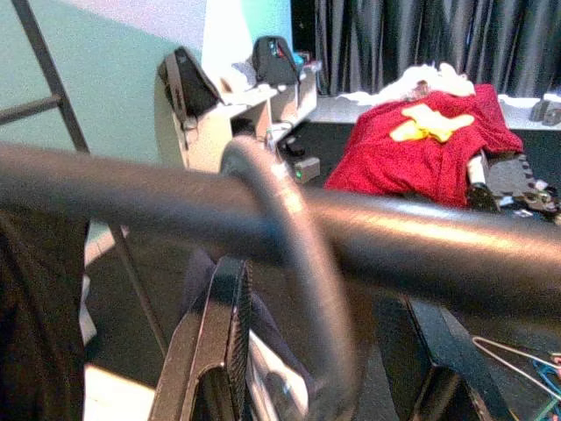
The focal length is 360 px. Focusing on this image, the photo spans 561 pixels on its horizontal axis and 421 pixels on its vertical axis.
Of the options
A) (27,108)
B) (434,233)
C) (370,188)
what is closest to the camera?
(434,233)

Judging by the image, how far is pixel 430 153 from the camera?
116.9cm

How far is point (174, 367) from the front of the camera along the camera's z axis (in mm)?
67

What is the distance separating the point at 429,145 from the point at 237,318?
1253 millimetres

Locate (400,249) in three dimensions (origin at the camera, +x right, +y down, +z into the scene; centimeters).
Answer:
(2.1, 0.7, 6.2)

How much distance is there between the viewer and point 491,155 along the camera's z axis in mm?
1182

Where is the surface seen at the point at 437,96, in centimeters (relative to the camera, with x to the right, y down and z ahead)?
(63.4, -44.6, 142.2)

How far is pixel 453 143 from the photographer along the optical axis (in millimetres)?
1142

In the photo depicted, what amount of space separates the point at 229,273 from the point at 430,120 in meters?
1.367

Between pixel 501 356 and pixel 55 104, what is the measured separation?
4.095 feet

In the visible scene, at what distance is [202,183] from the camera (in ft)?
0.227

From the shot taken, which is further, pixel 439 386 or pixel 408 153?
pixel 408 153

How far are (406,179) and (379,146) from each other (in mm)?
180

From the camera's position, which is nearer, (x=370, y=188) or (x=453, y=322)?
(x=453, y=322)

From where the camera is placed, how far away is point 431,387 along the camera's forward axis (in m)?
0.068

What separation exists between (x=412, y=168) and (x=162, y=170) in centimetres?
117.0

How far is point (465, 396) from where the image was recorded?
0.062m

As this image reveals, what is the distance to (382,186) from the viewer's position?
114.1 centimetres

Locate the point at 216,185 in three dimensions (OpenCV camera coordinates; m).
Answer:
(-0.012, -0.004, 0.068)

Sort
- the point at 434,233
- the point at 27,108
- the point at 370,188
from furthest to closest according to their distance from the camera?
the point at 370,188
the point at 27,108
the point at 434,233

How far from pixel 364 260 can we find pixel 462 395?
0.096ft

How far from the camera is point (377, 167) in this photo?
1.178m

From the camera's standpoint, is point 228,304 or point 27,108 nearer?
point 228,304
